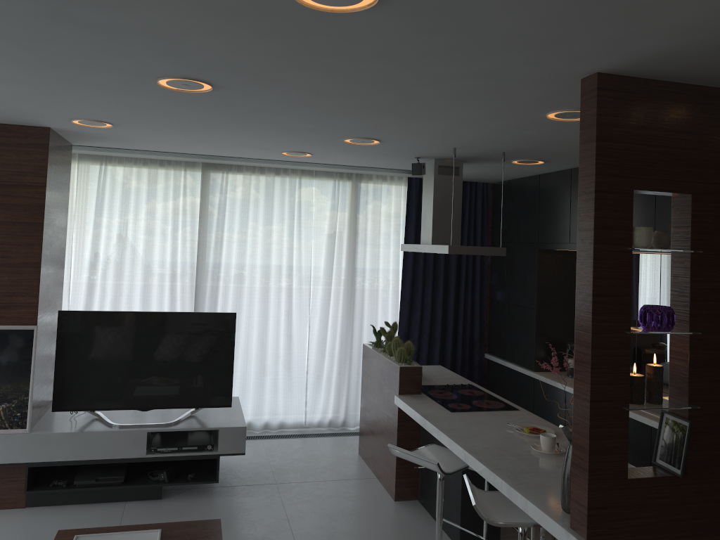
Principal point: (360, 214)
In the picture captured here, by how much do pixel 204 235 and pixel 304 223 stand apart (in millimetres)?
975

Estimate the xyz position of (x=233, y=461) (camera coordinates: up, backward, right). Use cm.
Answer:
(-205, -515, -105)

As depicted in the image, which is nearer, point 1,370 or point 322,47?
point 322,47

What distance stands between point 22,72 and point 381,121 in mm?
1829

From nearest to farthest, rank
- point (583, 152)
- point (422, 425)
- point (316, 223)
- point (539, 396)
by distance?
point (583, 152), point (422, 425), point (539, 396), point (316, 223)

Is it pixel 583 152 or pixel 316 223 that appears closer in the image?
pixel 583 152

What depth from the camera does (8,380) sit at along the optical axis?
4.10 m

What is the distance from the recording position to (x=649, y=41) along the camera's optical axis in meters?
2.06

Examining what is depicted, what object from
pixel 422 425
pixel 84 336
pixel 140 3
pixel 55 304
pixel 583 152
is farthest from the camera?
pixel 55 304

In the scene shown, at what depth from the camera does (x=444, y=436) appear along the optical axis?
3.61 metres

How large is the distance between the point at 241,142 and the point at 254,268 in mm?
1816

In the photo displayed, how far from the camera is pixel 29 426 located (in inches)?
162

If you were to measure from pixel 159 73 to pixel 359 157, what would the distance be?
8.21 feet

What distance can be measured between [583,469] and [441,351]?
4.13 metres

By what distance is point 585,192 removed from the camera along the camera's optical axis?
8.08ft

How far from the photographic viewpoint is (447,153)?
469cm

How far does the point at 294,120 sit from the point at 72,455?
8.88ft

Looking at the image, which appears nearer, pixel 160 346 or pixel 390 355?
pixel 160 346

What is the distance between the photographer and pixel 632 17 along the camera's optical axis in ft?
6.13

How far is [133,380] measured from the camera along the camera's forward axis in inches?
176

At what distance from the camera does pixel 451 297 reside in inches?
254

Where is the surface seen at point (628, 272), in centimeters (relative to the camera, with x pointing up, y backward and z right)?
(-23, -243, 105)

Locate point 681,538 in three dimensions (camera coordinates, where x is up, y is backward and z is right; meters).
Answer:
(-1.28, -2.45, 1.27)
